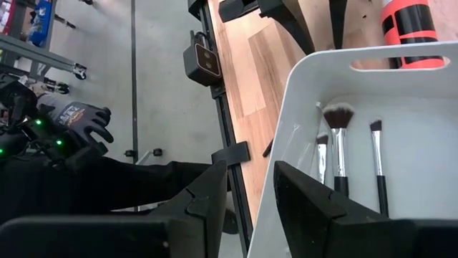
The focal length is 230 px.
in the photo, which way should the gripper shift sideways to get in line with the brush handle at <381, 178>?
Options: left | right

right

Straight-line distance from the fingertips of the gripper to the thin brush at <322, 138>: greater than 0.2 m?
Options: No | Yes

No

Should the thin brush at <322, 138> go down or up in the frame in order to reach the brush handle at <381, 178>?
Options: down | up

down

